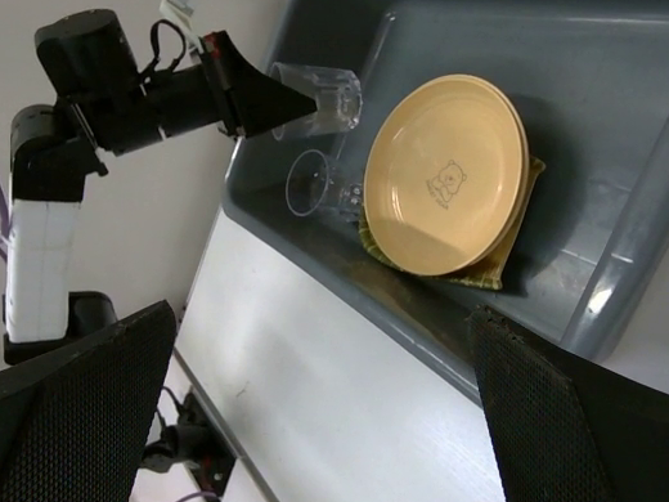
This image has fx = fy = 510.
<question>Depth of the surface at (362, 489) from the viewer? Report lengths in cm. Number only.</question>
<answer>59.8</answer>
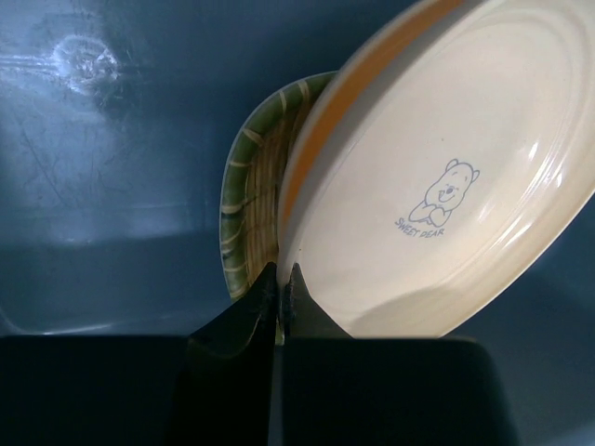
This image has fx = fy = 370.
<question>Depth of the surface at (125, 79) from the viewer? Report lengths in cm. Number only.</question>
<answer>16.3</answer>
